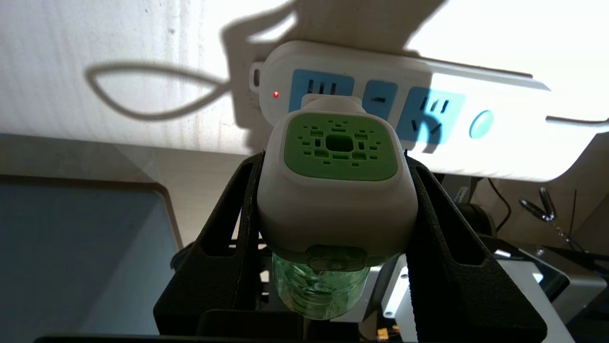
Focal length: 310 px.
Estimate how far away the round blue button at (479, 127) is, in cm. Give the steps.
Physical span ≈ 1.9 cm
Endpoints: (474, 139), (489, 110)
Span in pixels = √((489 − 474)² + (139 − 110)²) = 33 px
Depth = focal length × physical span / span in pixels = 310 × 1.9 / 33 = 17.8 cm
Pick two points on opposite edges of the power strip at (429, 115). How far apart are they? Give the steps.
Physical span ≈ 24.9 cm
Endpoints: (251, 88), (590, 140)
Span in pixels = √((590 − 251)² + (140 − 88)²) = 343 px
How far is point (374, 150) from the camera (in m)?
0.09
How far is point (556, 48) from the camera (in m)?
0.19
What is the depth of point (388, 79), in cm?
17.6
